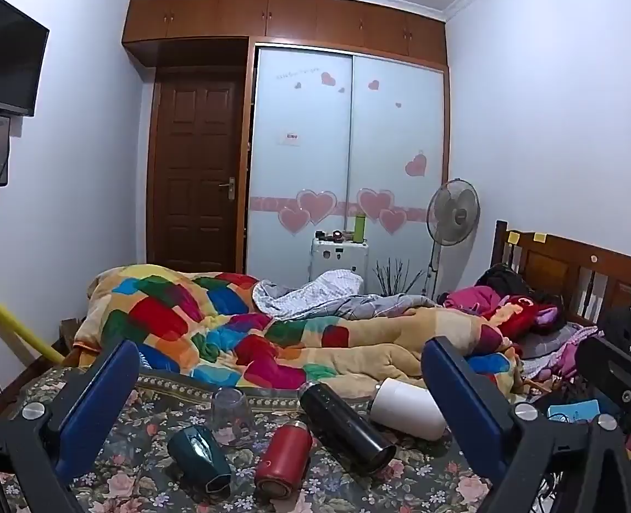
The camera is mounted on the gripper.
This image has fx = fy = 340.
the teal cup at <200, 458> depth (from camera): 0.4 meters.
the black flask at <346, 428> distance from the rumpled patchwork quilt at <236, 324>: 0.7 meters.
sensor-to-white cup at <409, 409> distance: 0.5 meters.
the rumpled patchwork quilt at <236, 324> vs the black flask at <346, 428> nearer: The black flask.
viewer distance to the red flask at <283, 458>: 0.4 meters.
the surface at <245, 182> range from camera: 2.2 meters.
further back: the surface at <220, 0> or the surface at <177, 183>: The surface at <177, 183>.
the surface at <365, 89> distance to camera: 2.2 meters.
